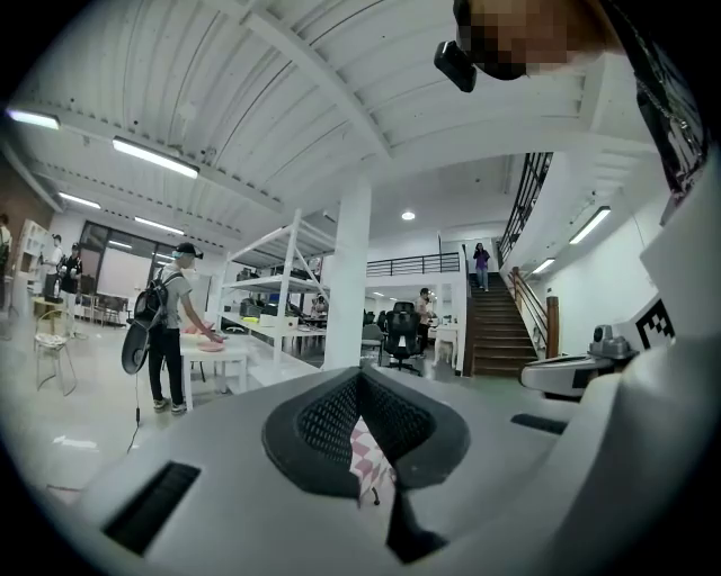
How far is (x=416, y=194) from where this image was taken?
18.148 ft

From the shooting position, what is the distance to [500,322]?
306.2cm

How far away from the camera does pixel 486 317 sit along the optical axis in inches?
132.82

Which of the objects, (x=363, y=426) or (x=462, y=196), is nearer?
(x=363, y=426)

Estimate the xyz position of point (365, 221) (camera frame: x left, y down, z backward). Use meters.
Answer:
(-0.076, -0.657, -1.664)

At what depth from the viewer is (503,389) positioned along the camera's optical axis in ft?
5.368

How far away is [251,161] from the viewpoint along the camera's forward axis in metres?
1.626

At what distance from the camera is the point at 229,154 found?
1453 millimetres

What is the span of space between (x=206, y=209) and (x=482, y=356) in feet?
19.468

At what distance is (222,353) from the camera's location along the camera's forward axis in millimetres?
1164

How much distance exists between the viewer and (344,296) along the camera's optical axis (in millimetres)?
1419

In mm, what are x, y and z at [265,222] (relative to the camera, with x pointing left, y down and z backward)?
(1886, -1289, -3089)

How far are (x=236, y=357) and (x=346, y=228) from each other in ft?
5.117

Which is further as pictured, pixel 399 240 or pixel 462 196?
pixel 399 240

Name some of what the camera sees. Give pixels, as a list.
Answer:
- checked cloth (367, 461)

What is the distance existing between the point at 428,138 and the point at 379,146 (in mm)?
502

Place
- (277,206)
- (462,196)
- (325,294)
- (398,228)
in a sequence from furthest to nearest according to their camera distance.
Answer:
1. (398,228)
2. (462,196)
3. (277,206)
4. (325,294)

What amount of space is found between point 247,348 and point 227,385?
0.567 metres
